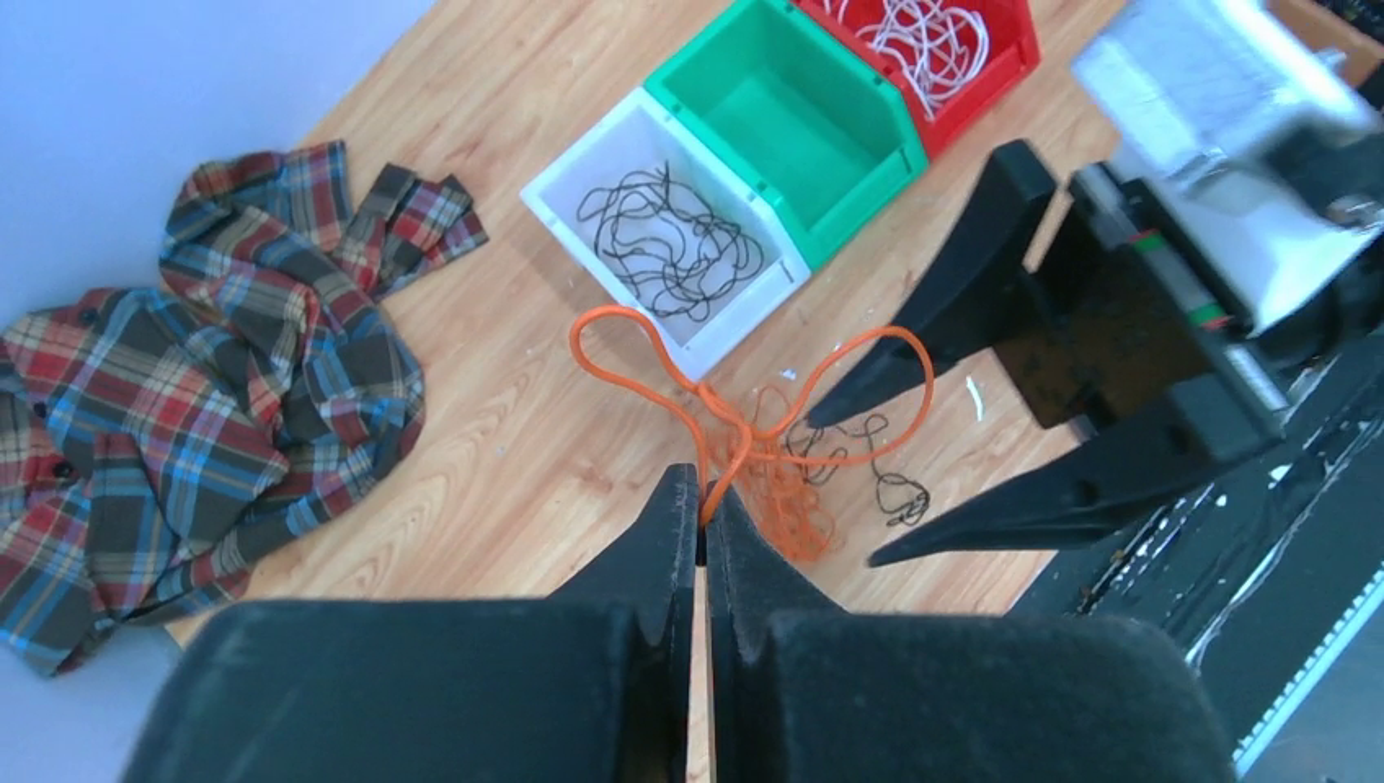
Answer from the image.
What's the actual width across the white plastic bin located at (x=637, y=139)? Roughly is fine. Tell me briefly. 0.12 meters wide.
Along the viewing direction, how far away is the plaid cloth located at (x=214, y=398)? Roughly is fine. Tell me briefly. Roughly 0.53 meters from the viewpoint.
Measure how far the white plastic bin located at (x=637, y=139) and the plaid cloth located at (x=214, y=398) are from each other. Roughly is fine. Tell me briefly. That's roughly 0.38 meters.
